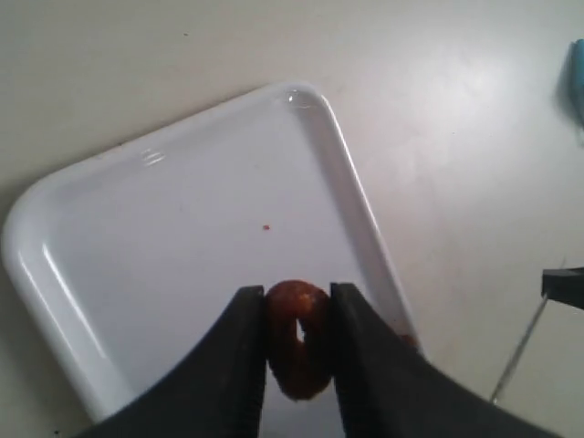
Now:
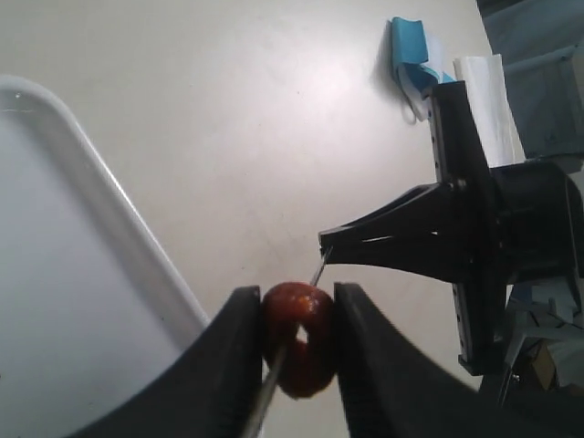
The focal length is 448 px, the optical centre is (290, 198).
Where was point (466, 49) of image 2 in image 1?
out of view
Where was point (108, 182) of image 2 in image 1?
[350, 169]
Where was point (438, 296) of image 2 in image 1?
out of view
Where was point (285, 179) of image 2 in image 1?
[469, 184]
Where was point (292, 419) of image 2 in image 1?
hidden
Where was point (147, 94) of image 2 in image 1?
[376, 100]
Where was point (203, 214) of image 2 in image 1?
[405, 206]
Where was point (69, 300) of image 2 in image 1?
[317, 257]
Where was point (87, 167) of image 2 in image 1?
[337, 155]
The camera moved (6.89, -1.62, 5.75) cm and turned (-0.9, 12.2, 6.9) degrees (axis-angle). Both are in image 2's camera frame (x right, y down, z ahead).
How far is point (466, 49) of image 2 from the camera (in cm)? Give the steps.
Same point in image 1: out of view, so can't triangulate
Depth ≈ 66.2 cm
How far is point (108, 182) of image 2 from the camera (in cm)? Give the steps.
Same point in image 1: (350, 169)
Lens distortion: small
Corrected for the turn = (350, 169) rotated by (0.9, -12.2, -6.9) degrees = (250, 161)
Parallax in x = 250 - 108 = 142 px
Pixels from centre = 250 - 290 = -40 px
Depth = (focal length * move right - pixels from centre * move ahead) / parallax = (448 * 6.89 - (-40) * 5.75) / 142 = (3086.72 - (-230)) / 142 = 3316.72 / 142 = 23.4 cm
